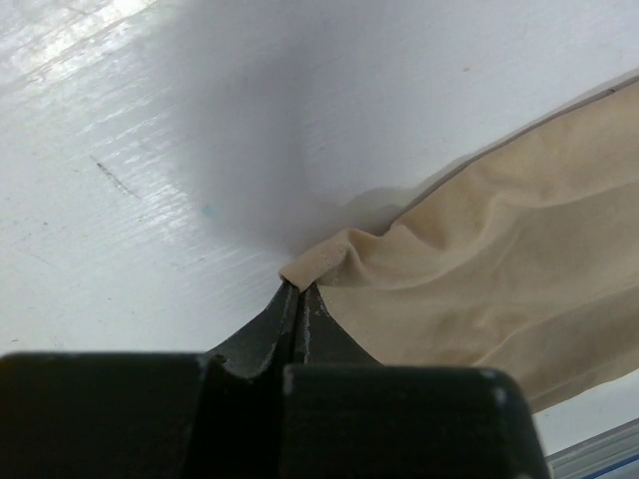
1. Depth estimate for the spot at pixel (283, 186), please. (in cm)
~14.5cm
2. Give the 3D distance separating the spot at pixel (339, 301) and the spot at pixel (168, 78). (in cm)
~11.0cm
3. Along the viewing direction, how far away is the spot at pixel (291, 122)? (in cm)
~13.2cm
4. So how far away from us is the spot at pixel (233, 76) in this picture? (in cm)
~12.0cm
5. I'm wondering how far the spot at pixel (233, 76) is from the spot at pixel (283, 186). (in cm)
~4.1cm
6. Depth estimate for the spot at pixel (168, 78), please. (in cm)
~11.7cm
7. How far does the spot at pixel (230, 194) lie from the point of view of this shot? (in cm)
~14.2cm
